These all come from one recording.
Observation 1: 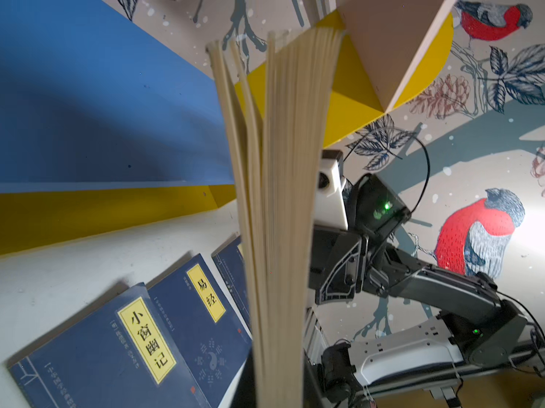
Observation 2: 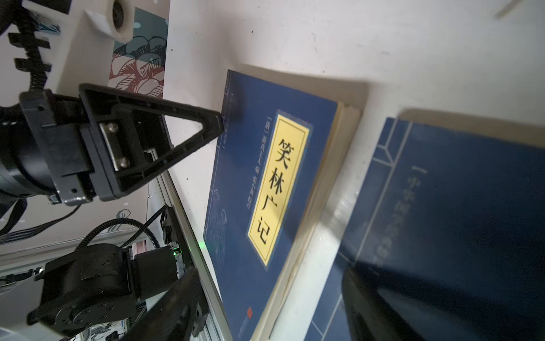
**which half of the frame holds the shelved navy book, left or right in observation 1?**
Left.

